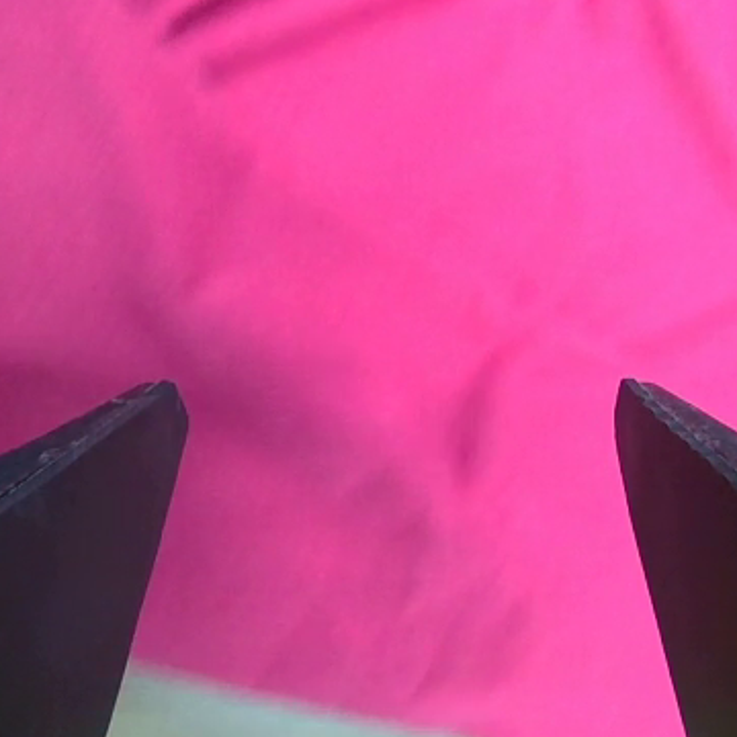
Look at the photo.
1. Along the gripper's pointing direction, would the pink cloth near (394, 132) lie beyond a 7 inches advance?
No
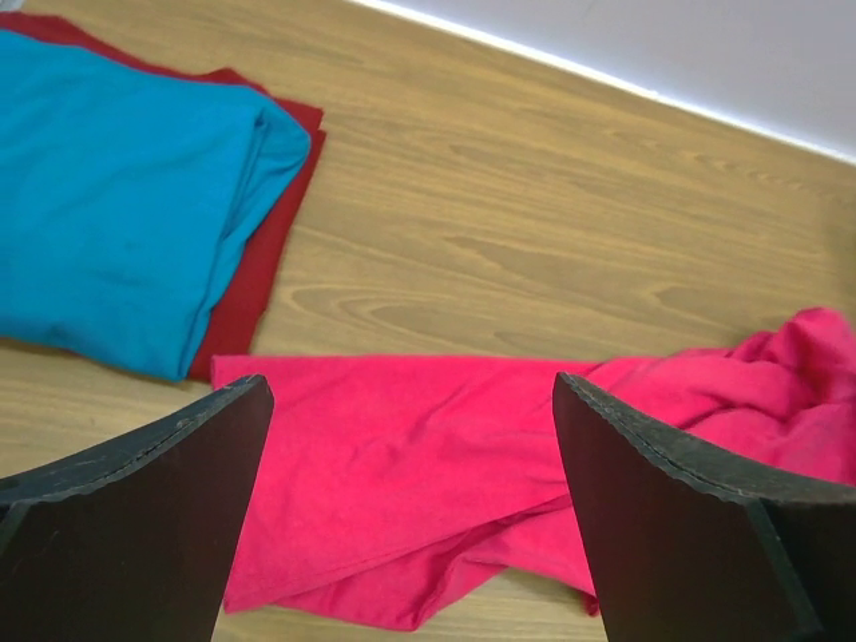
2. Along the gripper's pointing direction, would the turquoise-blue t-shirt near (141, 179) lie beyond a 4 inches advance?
Yes
